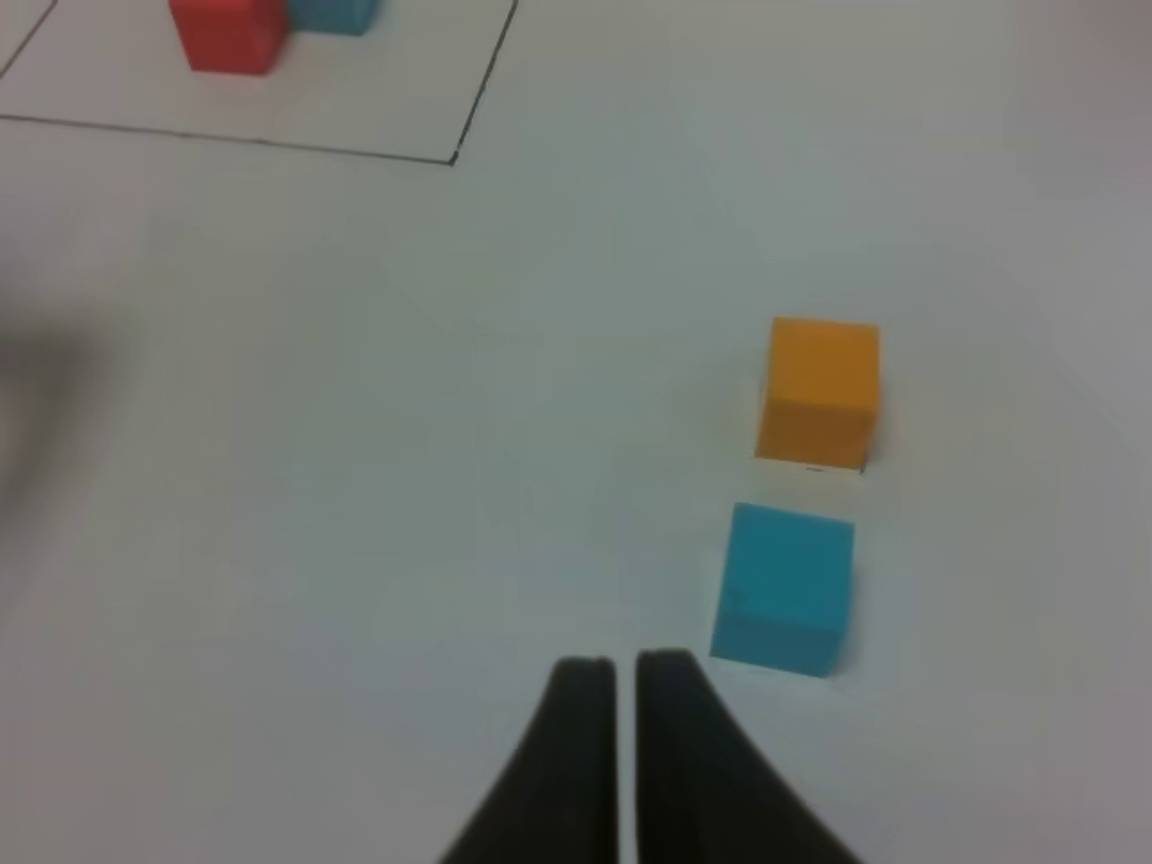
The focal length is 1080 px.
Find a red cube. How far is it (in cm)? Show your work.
Pixel: (234, 36)
Opposite edges: (180, 37), (285, 37)
Apparent size = 285 - 180 = 105 px
True size: about 5.0 cm
Depth = focal length * true size / apparent size = 1080 * 5.0 / 105 = 51.4 cm
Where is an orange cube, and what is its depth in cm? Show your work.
Pixel: (821, 404)
Opposite edges: (813, 464), (831, 322)
Apparent size = sqrt((831 - 813)^2 + (464 - 322)^2) = 143 px
True size: about 5.4 cm
Depth = focal length * true size / apparent size = 1080 * 5.4 / 143 = 40.8 cm
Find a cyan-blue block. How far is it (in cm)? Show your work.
Pixel: (785, 594)
Opposite edges: (774, 667), (800, 514)
Apparent size = sqrt((800 - 774)^2 + (667 - 514)^2) = 155 px
True size: about 5.2 cm
Depth = focal length * true size / apparent size = 1080 * 5.2 / 155 = 36.2 cm
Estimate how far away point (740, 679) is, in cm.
37.1
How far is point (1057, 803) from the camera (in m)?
0.345
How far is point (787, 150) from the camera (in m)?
0.527
